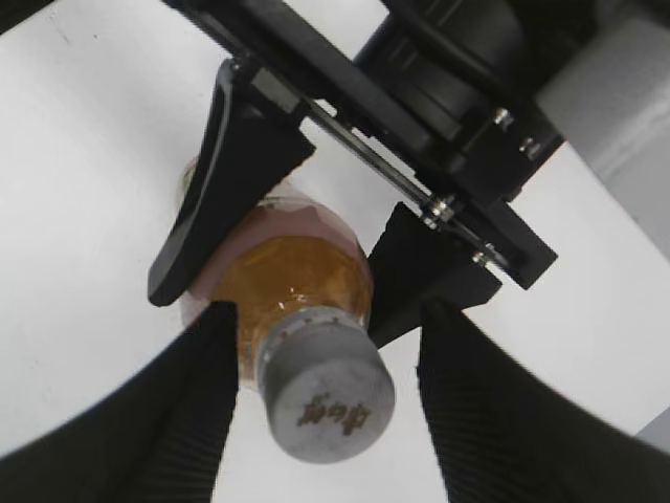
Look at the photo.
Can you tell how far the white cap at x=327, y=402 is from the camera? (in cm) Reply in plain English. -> The camera sees the white cap at x=327, y=402 at a depth of 11.4 centimetres.
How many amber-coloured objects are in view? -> Just one
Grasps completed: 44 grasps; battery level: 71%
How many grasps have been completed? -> 44 grasps
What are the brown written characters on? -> The top of the grey cap
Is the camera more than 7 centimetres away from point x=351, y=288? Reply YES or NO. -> YES.
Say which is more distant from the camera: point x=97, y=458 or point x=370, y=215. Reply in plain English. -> Of point x=97, y=458 and point x=370, y=215, the more distant from the viewpoint is point x=370, y=215.
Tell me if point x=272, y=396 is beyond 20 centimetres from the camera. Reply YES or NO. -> NO.
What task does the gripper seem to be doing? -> It seems to be grasping or releasing a bottle.
